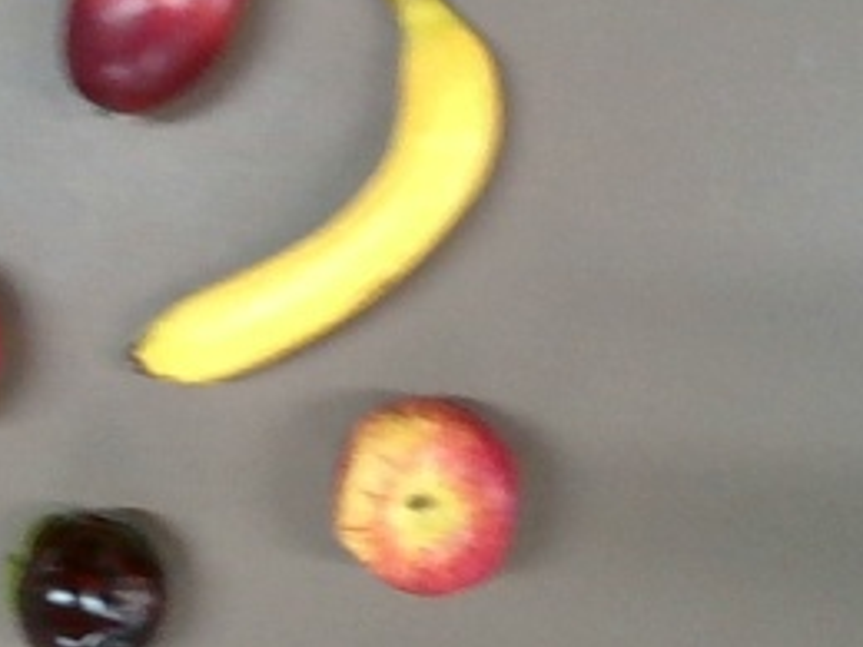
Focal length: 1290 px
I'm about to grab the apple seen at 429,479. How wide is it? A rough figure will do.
7 cm.
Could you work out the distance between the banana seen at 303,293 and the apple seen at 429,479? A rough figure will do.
8 cm.
